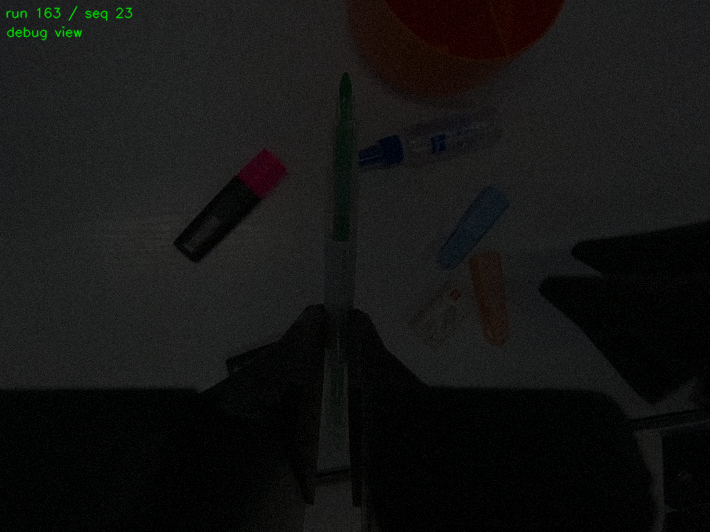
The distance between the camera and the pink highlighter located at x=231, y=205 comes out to 34cm.
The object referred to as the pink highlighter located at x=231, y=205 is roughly 10cm long.
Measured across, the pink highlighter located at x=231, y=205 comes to 3cm.
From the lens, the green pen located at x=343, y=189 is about 12cm away.
